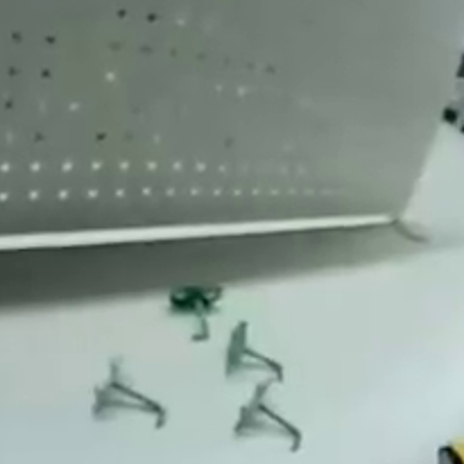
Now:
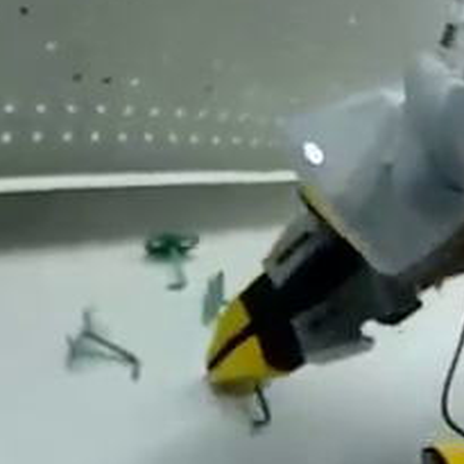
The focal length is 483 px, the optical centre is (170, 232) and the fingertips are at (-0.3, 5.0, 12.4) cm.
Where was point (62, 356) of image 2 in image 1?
[88, 406]
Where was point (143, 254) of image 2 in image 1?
[169, 307]
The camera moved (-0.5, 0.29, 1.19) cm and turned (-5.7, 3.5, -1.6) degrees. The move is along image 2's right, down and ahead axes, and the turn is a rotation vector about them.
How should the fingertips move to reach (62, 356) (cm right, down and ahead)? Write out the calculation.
Same point in image 1: (88, 406)
Lens distortion: too large to triangulate
Depth by eye ≈ 27.0 cm
Right of the camera ≈ -6.3 cm
Down from the camera ≈ 7.2 cm
Offset = (right, down, depth) - fingertips = (-6.3, 7.2, 27.0) - (-0.3, 5.0, 12.4) = (-6.0, 2.2, 14.6) cm
Between the fingers? no
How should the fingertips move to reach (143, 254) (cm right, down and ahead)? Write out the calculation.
Same point in image 1: (169, 307)
Lens distortion: small
Without the rotation = (169, 307) rotated by (5.7, -3.5, 1.6) degrees = (138, 258)
Parallax in x = 138 - 143 = -5 px, too small to triangulate
Depth by eye ≈ 37.0 cm
Right of the camera = (x - centre x) · depth / focal length = (143 - 170) · 37.0 / 483 = -2.1 cm
Down from the camera = (y - centre y) · depth / focal length = (254 - 232) · 37.0 / 483 = 1.7 cm
Offset = (right, down, depth) - fingertips = (-2.1, 1.7, 37.0) - (-0.3, 5.0, 12.4) = (-1.8, -3.3, 24.6) cm
Between the fingers? no
